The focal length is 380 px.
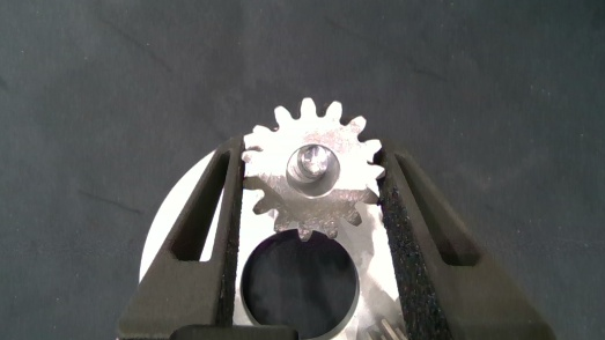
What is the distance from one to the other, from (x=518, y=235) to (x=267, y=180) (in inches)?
5.07

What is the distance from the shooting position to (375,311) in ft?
0.517

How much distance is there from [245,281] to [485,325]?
114 mm

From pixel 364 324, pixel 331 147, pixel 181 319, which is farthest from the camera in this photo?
pixel 364 324

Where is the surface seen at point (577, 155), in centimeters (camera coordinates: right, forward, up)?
(12.3, 17.6, 0.7)

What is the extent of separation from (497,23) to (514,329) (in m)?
0.151

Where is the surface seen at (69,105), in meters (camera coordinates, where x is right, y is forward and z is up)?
(-0.106, 0.163, 0.029)

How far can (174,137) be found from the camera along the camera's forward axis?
0.165 m

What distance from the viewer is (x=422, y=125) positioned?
0.172 metres

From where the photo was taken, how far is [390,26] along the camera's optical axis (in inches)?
6.74

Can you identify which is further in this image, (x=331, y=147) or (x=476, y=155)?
(x=476, y=155)

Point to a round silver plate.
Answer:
(164, 220)

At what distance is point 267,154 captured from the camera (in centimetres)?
10.5

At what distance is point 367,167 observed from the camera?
0.109 metres

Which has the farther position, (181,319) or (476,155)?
(476,155)

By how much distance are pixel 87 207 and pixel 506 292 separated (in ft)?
0.532

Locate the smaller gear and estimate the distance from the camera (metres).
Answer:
[310, 179], 0.110 metres

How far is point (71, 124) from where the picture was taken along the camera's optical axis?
16.3 cm

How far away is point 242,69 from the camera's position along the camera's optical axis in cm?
16.7
